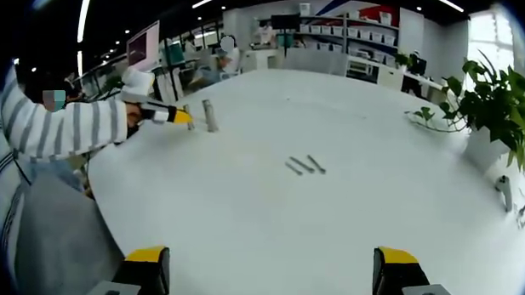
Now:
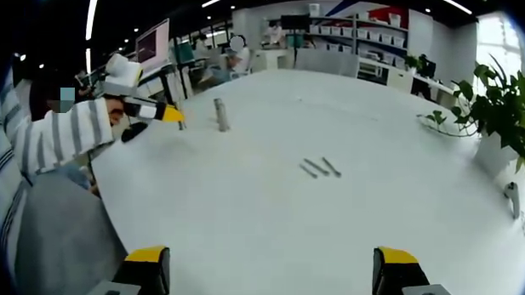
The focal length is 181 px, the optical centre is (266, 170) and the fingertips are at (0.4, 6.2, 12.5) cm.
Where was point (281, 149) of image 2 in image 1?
[269, 148]
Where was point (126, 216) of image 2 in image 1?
[121, 216]
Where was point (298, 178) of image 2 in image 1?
[289, 177]
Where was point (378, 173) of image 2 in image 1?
[366, 170]
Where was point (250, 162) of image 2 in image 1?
[239, 162]
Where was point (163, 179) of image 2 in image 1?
[156, 180]
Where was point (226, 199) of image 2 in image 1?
[217, 197]
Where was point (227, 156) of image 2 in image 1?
[217, 155]
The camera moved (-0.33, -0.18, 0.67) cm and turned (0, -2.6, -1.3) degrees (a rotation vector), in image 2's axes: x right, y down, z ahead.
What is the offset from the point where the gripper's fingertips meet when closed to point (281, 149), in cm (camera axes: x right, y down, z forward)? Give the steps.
Same point in image 1: (269, 148)
Lens distortion: small
Corrected for the turn = (269, 148) rotated by (0, 2.6, 1.3) degrees = (278, 148)
Disparity in x = 278 − 281 = -3 px, too small to triangulate
Depth by eye ≈ 33.5 cm
Right of the camera = (x − centre x) × depth ÷ focal length = (281 − 266) × 33.5 ÷ 181 = 2.8 cm
Down from the camera = (y − centre y) × depth ÷ focal length = (149 − 170) × 33.5 ÷ 181 = -3.9 cm
From the fingertips = (right, down, depth) − fingertips = (2.8, -3.9, 33.5) − (0.4, 6.2, 12.5) = (2.4, -10.1, 21.0) cm
Would the fingertips close on that exact spot? no
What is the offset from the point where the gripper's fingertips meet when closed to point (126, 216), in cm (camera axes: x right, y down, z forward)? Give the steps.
Same point in image 1: (121, 216)
Lens distortion: too large to triangulate
Depth by eye ≈ 22.8 cm
Right of the camera ≈ -23.4 cm
Down from the camera ≈ 7.6 cm
From the fingertips = (right, down, depth) − fingertips = (-23.4, 7.6, 22.8) − (0.4, 6.2, 12.5) = (-23.8, 1.4, 10.3) cm
Would the fingertips close on that exact spot? no
